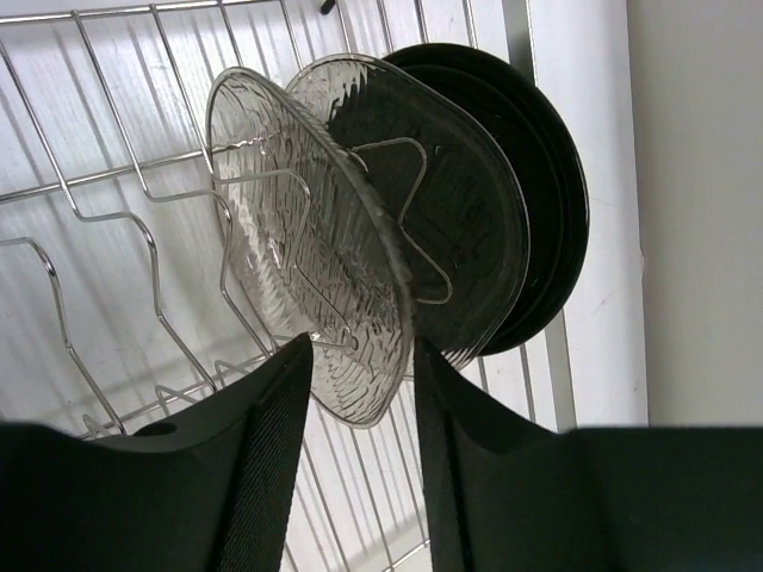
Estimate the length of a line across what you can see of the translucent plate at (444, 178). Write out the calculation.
Physical size ≈ 12.3 cm
Edge pixels: (360, 55), (502, 321)
Apparent size = √((502 - 360)² + (321 - 55)²) = 302 px
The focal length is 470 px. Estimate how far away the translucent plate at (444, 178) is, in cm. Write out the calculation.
Depth = focal length × physical size / apparent size = 470 × 12.3 / 302 = 19.1 cm
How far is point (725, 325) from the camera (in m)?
0.448
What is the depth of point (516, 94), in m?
0.181
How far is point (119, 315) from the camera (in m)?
0.235
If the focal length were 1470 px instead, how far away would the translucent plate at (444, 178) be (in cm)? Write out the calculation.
Depth = focal length × physical size / apparent size = 1470 × 12.3 / 302 = 59.9 cm
